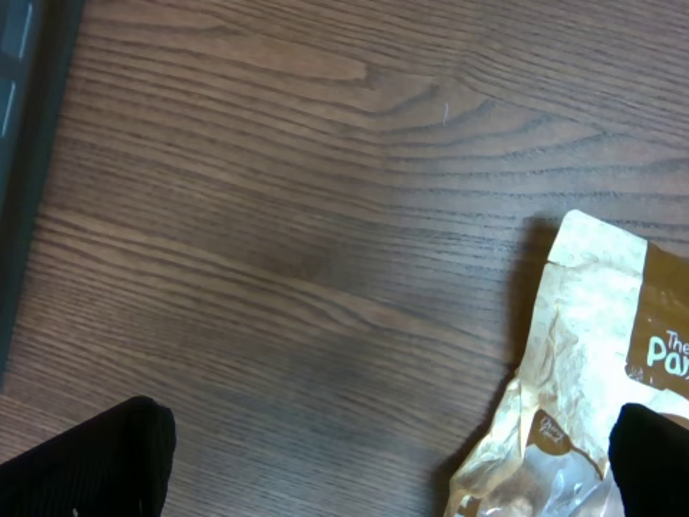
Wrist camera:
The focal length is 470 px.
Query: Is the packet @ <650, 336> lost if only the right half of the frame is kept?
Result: no
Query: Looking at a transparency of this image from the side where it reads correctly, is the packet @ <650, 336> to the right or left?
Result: right
